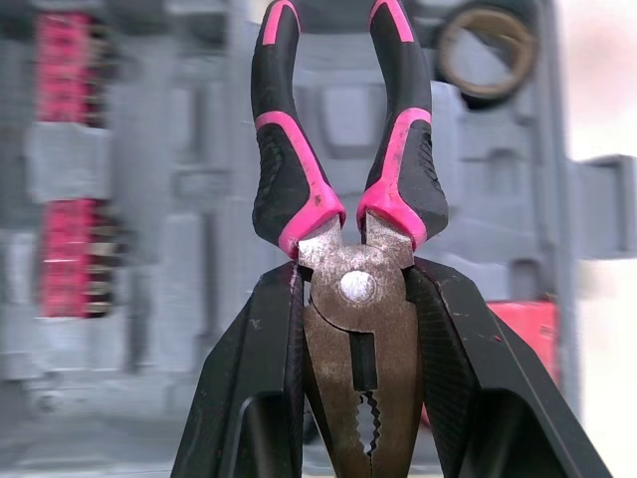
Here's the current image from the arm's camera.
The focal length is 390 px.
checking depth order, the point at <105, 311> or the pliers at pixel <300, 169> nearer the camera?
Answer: The pliers at pixel <300, 169>, it seems.
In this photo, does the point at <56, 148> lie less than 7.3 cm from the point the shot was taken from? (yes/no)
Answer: No
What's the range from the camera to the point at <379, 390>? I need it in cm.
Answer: Around 7.7 cm.
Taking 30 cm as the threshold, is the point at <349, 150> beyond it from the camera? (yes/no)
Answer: No
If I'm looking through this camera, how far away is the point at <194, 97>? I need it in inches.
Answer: I'd say 6.5 in.
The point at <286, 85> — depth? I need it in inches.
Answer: Around 4.2 in.
